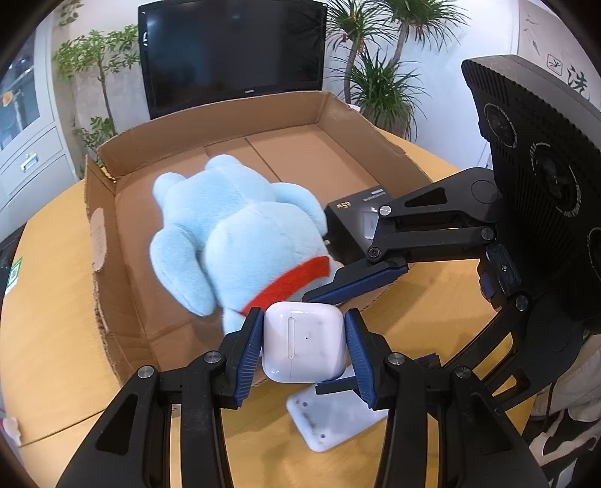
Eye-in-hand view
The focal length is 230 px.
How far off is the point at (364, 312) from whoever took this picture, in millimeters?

258 millimetres

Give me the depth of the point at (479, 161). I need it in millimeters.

1431 millimetres

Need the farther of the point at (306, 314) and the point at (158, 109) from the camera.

The point at (158, 109)

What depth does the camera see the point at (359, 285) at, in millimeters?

125 millimetres

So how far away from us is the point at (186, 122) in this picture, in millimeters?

312 millimetres

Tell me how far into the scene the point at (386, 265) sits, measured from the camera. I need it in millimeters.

119 millimetres

